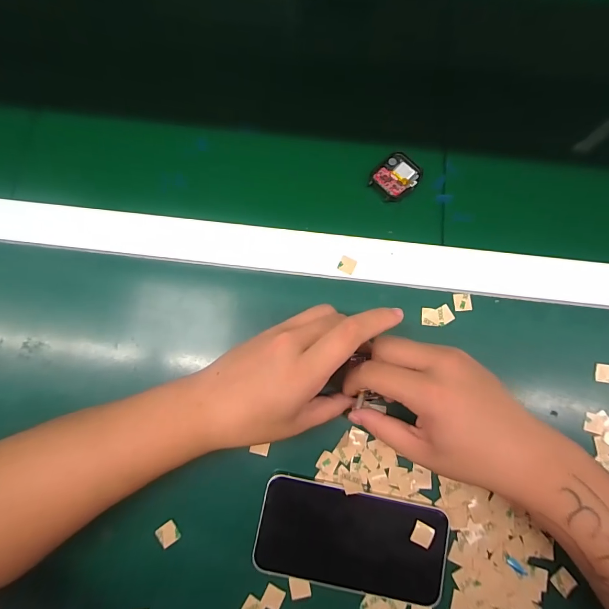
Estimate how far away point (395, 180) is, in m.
0.33
